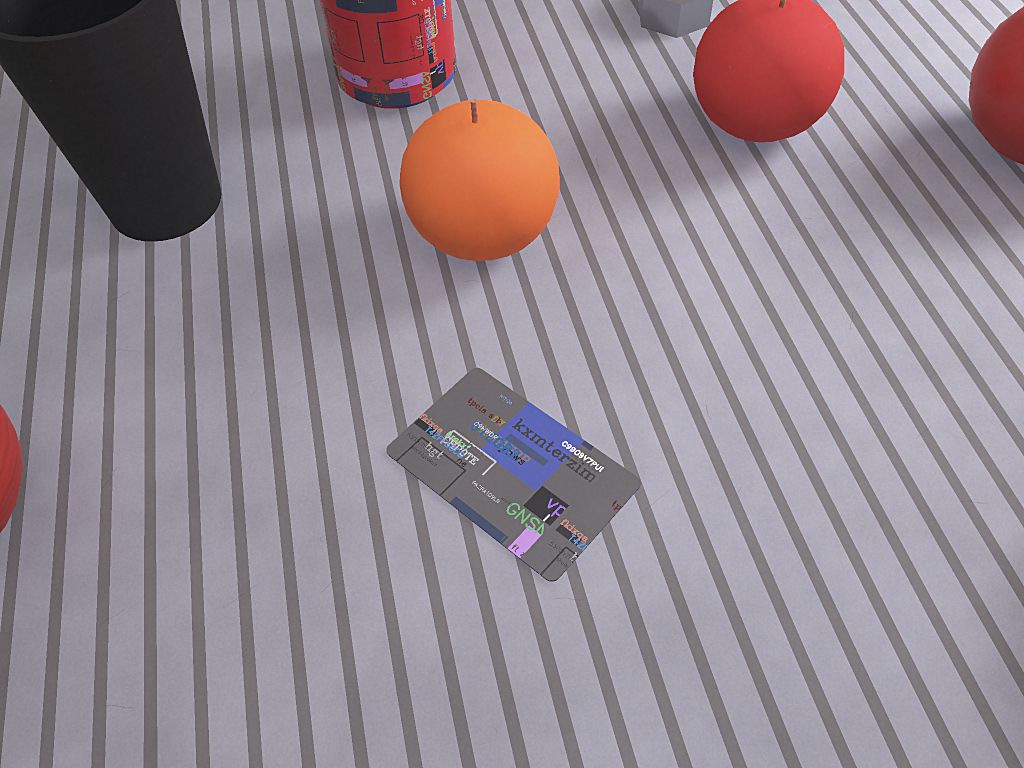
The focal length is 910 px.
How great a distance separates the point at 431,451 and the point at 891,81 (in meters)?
0.323

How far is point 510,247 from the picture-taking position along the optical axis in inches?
15.23

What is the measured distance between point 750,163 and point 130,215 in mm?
293

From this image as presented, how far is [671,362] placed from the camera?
1.234 ft

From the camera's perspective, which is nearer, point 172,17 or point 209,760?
point 209,760

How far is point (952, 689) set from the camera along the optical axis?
0.295 m

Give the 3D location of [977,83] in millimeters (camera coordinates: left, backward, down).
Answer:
(-215, -420, -139)

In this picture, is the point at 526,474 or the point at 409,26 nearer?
the point at 526,474

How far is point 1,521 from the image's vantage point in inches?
12.41

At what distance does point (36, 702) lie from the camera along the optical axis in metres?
0.302

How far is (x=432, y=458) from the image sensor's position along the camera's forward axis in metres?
0.352

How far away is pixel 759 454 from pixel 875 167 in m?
0.181

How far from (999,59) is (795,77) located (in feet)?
0.297

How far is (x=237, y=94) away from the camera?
49.1 centimetres

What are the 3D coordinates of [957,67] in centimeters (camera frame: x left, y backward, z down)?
(-23.8, -48.6, -16.9)

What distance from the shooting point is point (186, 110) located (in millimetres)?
388

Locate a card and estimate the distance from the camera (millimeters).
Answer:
(514, 472), 347 millimeters

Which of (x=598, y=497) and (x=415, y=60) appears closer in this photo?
(x=598, y=497)
